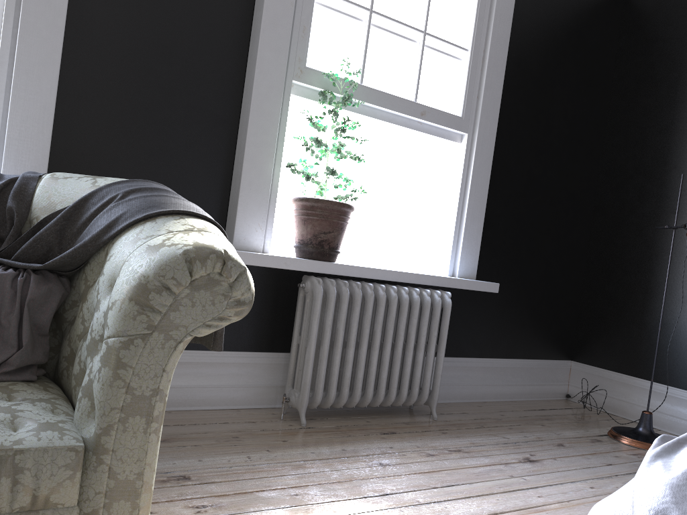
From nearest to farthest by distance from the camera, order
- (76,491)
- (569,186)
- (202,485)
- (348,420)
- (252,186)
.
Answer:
(76,491) → (202,485) → (252,186) → (348,420) → (569,186)

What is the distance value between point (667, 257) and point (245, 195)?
128 inches

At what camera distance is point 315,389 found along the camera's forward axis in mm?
3326

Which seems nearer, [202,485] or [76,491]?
[76,491]

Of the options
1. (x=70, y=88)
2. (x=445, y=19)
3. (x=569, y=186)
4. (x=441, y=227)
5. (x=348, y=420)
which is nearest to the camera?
(x=70, y=88)

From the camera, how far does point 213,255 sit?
1550 millimetres

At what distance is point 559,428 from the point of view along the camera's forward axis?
4009mm

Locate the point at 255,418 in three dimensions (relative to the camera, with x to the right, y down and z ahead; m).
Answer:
(-0.49, 0.83, 3.30)

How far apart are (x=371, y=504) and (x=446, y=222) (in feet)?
7.53

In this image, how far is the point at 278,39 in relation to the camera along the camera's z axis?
10.7 ft

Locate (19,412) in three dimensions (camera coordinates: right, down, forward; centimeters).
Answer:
(-84, 37, 153)

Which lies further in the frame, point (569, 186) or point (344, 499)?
point (569, 186)

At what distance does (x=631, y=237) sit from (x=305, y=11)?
311 centimetres

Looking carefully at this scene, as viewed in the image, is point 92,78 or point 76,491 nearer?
point 76,491

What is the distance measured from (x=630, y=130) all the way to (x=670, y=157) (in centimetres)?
43

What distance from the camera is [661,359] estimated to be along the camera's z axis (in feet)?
14.6

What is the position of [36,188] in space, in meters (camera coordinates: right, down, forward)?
(-1.11, -0.29, 2.15)

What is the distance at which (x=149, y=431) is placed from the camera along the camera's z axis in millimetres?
1515

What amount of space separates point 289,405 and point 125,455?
6.21 ft

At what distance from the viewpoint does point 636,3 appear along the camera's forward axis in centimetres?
492

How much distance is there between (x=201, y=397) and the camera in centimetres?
331

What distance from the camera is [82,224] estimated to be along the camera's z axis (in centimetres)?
198

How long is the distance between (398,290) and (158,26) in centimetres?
197
